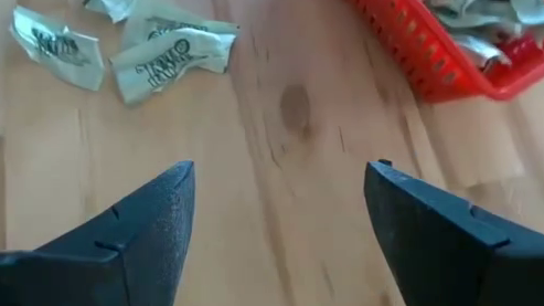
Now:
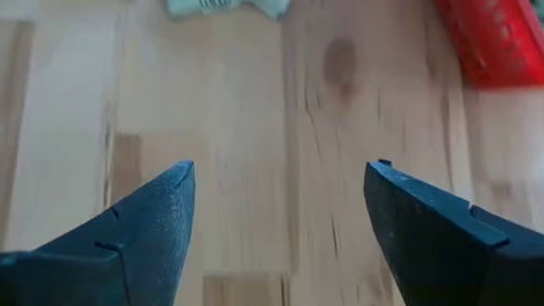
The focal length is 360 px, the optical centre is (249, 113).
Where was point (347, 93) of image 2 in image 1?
[308, 134]
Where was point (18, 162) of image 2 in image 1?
hidden
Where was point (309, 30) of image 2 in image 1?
[259, 83]
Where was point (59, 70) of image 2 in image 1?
[33, 175]
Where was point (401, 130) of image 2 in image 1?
[367, 158]
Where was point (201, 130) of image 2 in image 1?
hidden
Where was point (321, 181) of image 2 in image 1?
[302, 225]
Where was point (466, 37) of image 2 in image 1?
[404, 56]
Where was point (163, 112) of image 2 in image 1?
hidden
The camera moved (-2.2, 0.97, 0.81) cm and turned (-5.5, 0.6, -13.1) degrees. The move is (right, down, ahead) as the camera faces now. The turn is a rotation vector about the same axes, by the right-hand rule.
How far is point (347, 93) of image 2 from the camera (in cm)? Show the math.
Same point in image 1: (308, 134)
Lens distortion: small
Without the rotation = (308, 134) rotated by (5.5, -0.6, 13.1) degrees = (302, 112)
Shift in x = 302 - 347 = -45 px
Pixels from centre = 302 - 249 = 53 px
Depth = (focal length · move right - pixels from centre · move ahead) / shift = (360 · (-2.2) - 53 · 0.81) / (-45) = (-792 - 42.93) / (-45) = -834.93 / (-45) = 18.6 cm
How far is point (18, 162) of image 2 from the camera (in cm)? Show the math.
Same point in image 1: hidden, so can't triangulate
Estimated depth ≈ 16.7 cm
